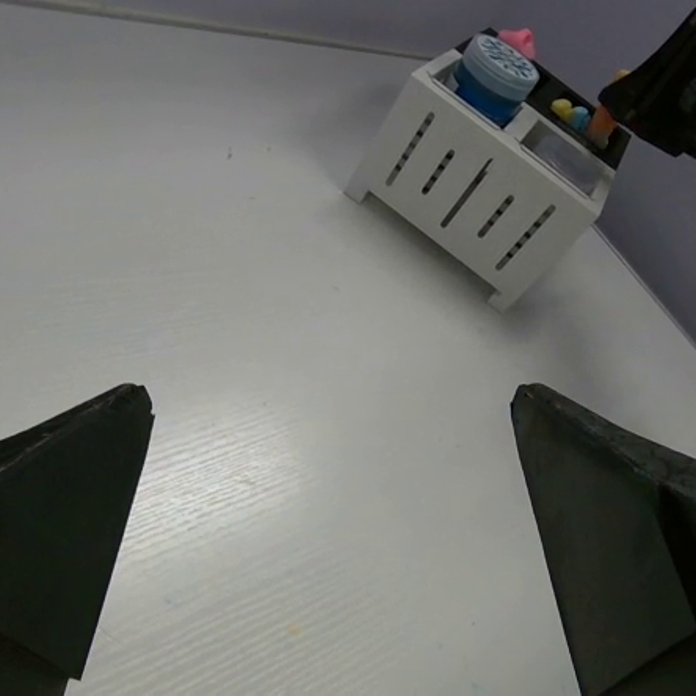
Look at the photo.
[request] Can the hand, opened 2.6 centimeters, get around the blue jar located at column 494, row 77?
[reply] no
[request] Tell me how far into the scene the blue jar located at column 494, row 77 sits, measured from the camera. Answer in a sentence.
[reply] The distance from the camera to the blue jar located at column 494, row 77 comes out to 48.2 centimeters.
